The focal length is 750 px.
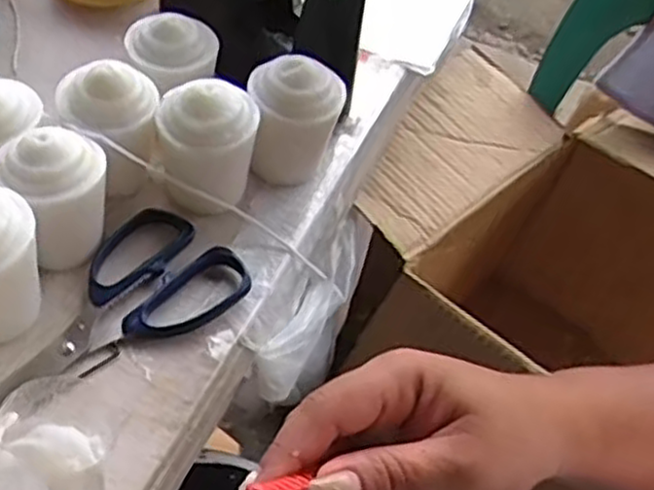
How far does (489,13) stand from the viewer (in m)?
2.20

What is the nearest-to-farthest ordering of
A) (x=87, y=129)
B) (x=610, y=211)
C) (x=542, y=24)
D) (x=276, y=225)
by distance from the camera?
(x=87, y=129)
(x=276, y=225)
(x=610, y=211)
(x=542, y=24)

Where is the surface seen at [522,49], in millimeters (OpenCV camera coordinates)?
(504, -512, 2126)

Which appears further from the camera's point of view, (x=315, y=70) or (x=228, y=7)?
(x=228, y=7)

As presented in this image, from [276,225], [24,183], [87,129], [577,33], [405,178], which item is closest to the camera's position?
[24,183]

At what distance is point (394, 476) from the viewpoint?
0.27 m

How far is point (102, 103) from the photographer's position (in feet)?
1.33

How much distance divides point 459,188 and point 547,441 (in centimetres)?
39.8

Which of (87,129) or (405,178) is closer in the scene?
(87,129)

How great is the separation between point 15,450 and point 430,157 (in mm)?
462

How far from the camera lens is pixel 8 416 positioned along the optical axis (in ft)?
0.92

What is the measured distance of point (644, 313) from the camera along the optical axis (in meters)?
0.83

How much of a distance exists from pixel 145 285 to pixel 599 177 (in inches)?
19.07

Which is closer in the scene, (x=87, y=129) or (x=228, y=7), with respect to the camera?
(x=87, y=129)

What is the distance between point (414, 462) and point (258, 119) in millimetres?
228

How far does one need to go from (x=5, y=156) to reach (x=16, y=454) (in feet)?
0.50

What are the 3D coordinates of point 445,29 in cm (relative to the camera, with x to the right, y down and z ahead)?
(10.7, -19.9, 74.2)

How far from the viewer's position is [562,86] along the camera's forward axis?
89.2cm

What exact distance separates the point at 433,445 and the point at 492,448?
0.02 meters

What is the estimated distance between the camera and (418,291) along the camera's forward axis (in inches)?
22.99

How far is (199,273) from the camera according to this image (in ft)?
1.36

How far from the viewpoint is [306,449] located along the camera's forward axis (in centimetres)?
26.5

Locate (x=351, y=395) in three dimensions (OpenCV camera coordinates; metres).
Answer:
(0.009, 0.055, 0.276)
